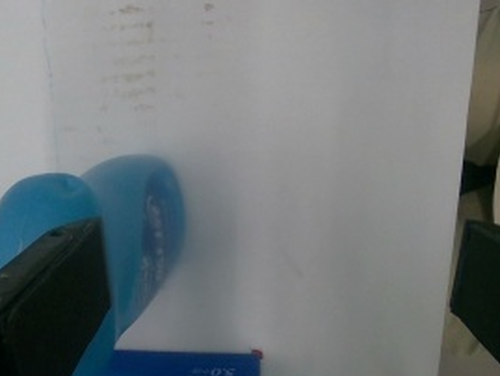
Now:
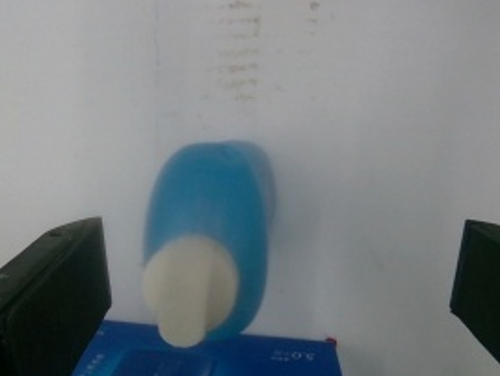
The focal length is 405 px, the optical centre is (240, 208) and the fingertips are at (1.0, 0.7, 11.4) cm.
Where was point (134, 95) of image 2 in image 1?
[29, 110]
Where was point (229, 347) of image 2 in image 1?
[143, 368]
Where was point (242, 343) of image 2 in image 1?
[158, 362]
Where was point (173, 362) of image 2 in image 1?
out of view
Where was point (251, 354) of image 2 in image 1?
[167, 374]
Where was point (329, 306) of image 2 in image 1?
[252, 317]
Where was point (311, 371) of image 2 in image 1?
out of view
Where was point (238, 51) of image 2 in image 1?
[134, 58]
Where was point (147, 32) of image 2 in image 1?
[37, 42]
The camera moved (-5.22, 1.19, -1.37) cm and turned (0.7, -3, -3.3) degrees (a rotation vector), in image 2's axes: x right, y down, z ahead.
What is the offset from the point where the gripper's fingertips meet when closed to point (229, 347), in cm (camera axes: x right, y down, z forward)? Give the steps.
Same point in image 1: (143, 368)
Lens distortion: small
With the camera's turn undone = (143, 368) rotated by (-0.7, 3, 3.3) degrees = (156, 367)
Disparity in x = 156 - 229 = -73 px
Pixels from centre = 156 - 240 = -84 px
Depth = (focal length * move right - pixels from centre * move ahead) / disparity = (405 * (-5.22) - (-84) * (-1.37)) / (-73) = (-2114.1 - 115.08) / (-73) = -2229.18 / (-73) = 30.5 cm
Right of the camera = (x - centre x) * depth / focal length = (229 - 240) * 30.5 / 405 = -0.8 cm
Down from the camera = (y - centre y) * depth / focal length = (347 - 208) * 30.5 / 405 = 10.5 cm
Offset = (right, down, depth) - fingertips = (-0.8, 10.5, 30.5) - (1.0, 0.7, 11.4) = (-1.8, 9.8, 19.1) cm
Would closing now pinch that exact spot? no
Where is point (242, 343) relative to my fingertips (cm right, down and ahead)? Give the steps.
Same point in image 1: (158, 362)
Lens distortion: small
With the camera's turn undone = (158, 362) rotated by (-0.7, 3, 3.3) degrees = (171, 362)
Disparity in x = 171 - 242 = -71 px
Pixels from centre = 171 - 240 = -69 px
Depth = (focal length * move right - pixels from centre * move ahead) / disparity = (405 * (-5.22) - (-69) * (-1.37)) / (-71) = (-2114.1 - 94.53) / (-71) = -2208.63 / (-71) = 31.1 cm
Right of the camera = (x - centre x) * depth / focal length = (242 - 240) * 31.1 / 405 = 0.2 cm
Down from the camera = (y - centre y) * depth / focal length = (343 - 208) * 31.1 / 405 = 10.4 cm
Offset = (right, down, depth) - fingertips = (0.2, 10.4, 31.1) - (1.0, 0.7, 11.4) = (-0.8, 9.7, 19.7) cm
Would closing now pinch that exact spot? no
